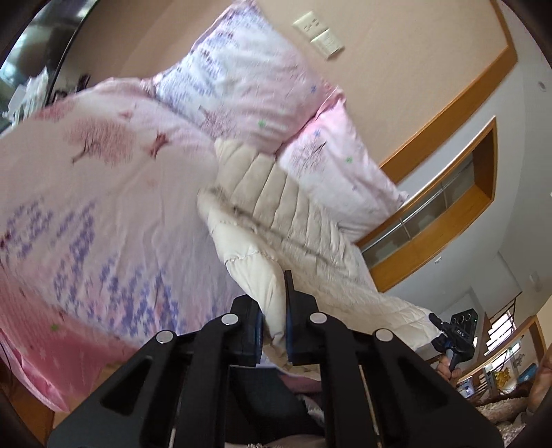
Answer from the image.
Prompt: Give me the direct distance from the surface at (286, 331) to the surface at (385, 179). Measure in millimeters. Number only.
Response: 747

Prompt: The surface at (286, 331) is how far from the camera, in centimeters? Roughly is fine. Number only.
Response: 8

